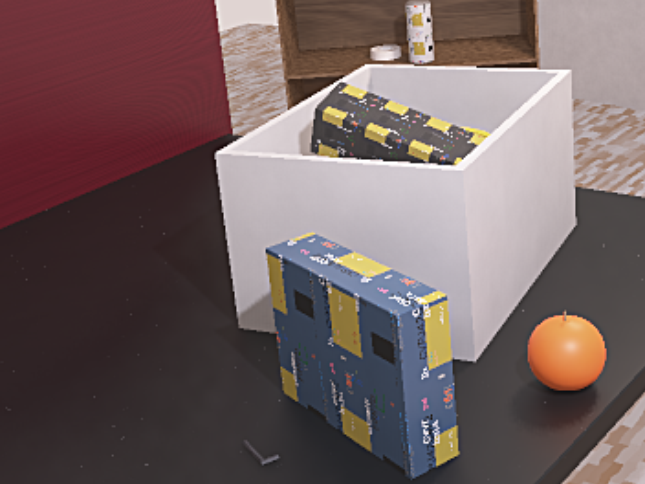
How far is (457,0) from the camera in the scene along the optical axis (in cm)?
258.9

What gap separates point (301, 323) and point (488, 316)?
0.782 feet

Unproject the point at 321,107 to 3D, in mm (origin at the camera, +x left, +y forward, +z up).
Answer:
(1, 1348, 160)

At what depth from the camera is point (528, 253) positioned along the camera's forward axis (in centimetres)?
137.9

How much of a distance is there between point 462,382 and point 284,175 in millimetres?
296

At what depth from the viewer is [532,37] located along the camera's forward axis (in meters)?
2.456

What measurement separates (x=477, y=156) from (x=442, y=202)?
0.205ft

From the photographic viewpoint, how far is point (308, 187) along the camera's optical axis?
1.255 meters

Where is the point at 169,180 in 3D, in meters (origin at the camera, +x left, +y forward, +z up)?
(0.254, 1.917, 0.103)

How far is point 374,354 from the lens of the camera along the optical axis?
41.01 inches

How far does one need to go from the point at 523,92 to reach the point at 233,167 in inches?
17.43

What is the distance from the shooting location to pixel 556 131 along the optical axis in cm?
143.9

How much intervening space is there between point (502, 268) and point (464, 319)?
10.3 centimetres

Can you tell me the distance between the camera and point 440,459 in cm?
106.8

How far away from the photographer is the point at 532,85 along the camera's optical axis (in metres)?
1.498

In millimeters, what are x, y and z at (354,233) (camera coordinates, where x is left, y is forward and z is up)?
(-36, 1250, 9)

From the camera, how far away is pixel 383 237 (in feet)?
4.048
